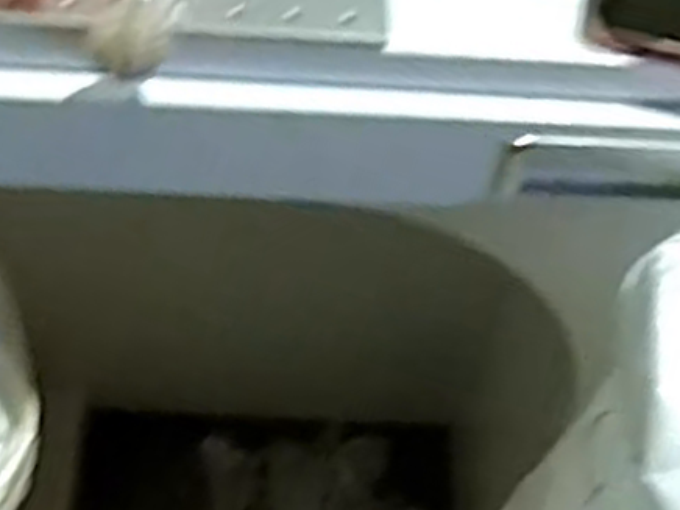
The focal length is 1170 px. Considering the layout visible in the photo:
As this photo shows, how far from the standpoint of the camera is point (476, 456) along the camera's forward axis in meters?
1.085

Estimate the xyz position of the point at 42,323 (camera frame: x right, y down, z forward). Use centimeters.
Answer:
(-25.9, 6.0, 100.7)

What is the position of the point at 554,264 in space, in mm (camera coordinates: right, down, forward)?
(125, 5, 698)

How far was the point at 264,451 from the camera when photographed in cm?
113.9

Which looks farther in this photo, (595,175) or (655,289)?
(595,175)

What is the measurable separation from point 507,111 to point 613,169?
7.1cm

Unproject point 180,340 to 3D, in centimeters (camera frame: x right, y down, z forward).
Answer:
(-14.6, 7.8, 105.9)

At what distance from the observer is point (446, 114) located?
0.547 metres

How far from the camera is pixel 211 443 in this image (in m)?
1.126

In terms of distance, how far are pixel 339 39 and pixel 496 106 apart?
0.079 metres

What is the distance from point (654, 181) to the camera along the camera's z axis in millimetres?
586

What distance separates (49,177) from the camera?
0.570m

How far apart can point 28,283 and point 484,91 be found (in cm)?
56.8

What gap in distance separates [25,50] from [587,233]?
0.340 m

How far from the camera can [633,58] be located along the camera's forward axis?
53.5 cm

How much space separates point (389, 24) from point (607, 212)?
221 millimetres

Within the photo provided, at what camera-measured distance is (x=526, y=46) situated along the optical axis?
537mm

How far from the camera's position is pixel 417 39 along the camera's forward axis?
529 mm

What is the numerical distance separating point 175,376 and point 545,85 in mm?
611
